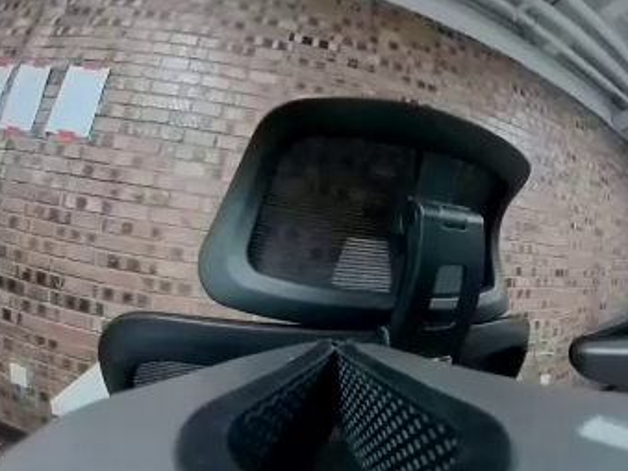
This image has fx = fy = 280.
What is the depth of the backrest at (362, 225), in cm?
20.9
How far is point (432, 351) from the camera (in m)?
0.182
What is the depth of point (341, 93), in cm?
111.1
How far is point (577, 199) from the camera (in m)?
1.495
